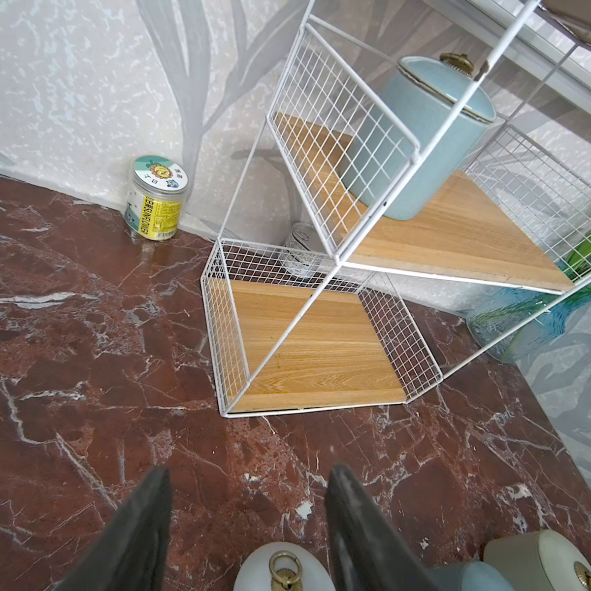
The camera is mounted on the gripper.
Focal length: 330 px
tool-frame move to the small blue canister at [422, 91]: Right by 0.115 m, up by 0.101 m and forward by 0.188 m.
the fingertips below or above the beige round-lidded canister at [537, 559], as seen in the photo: Above.
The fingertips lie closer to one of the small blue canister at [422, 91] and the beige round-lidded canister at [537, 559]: the small blue canister.
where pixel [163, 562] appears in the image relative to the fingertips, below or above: Below.
